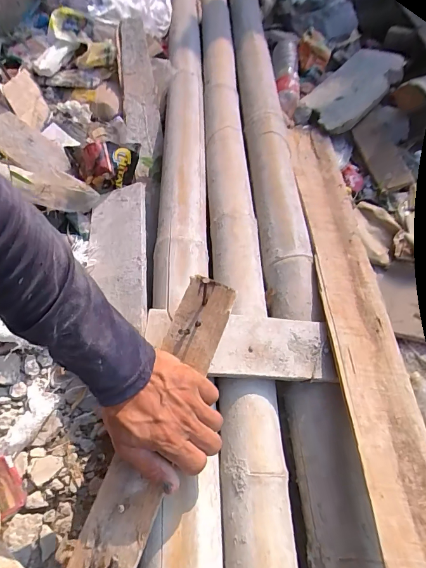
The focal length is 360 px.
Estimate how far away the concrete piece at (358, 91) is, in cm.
94.4
